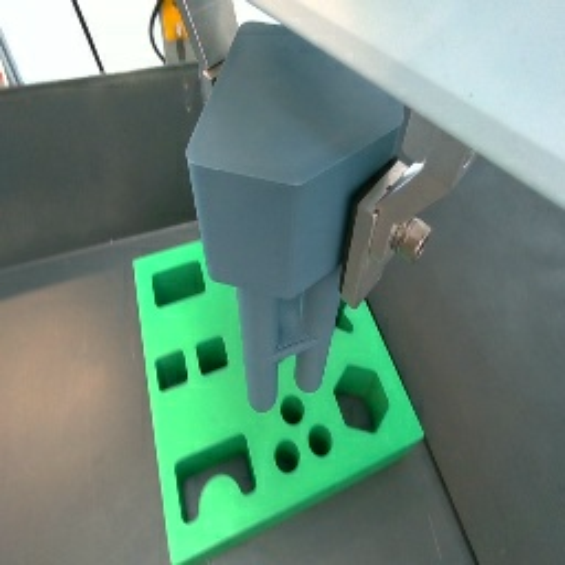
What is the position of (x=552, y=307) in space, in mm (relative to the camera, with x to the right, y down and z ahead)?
(246, 17, 303)

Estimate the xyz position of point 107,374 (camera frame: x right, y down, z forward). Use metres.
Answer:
(-0.182, 0.074, 0.369)

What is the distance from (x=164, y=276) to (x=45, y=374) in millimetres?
146

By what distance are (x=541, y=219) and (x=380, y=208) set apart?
297 mm

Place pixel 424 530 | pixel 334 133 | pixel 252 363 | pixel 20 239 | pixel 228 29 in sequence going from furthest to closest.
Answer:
pixel 20 239 → pixel 424 530 → pixel 252 363 → pixel 228 29 → pixel 334 133

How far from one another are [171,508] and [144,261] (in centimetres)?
19.4

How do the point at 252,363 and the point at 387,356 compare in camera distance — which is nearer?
the point at 252,363

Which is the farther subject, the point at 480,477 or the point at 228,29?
the point at 480,477

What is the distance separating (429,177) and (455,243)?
0.31 meters

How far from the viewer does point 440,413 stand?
351mm

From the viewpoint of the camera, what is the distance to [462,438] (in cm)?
33.3

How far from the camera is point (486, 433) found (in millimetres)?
321

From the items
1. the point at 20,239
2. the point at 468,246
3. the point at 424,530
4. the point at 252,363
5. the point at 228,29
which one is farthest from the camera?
the point at 20,239

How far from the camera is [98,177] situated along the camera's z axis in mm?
405

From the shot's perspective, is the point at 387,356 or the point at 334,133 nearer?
the point at 334,133

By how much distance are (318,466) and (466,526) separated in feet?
0.50

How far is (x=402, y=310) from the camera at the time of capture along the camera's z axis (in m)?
0.40

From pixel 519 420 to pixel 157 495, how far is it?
0.33m

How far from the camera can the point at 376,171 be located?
122mm

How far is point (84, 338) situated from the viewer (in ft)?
1.26

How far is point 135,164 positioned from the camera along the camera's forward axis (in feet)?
1.36

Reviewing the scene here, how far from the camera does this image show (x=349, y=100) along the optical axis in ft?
0.40

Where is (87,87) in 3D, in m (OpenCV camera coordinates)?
(-0.200, -0.155, 0.361)
